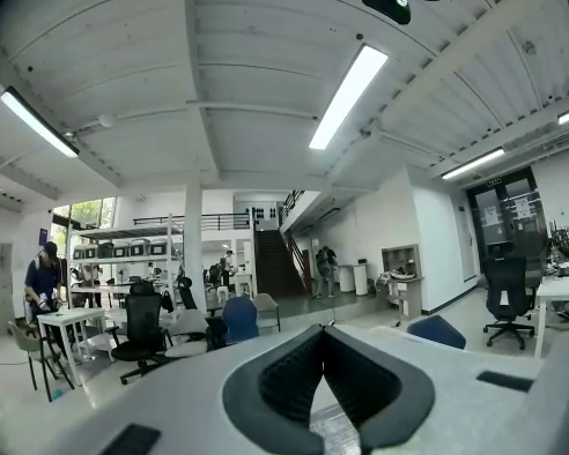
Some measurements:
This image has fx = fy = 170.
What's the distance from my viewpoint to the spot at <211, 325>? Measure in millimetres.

1998 millimetres or so.

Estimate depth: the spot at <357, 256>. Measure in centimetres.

394.3 centimetres from the camera.

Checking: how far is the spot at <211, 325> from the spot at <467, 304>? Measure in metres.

It's about 4.261 metres.

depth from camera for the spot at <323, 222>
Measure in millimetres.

5434 millimetres or so.

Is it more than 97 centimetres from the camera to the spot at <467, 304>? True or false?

True

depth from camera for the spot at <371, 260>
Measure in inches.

About 137.1 inches.

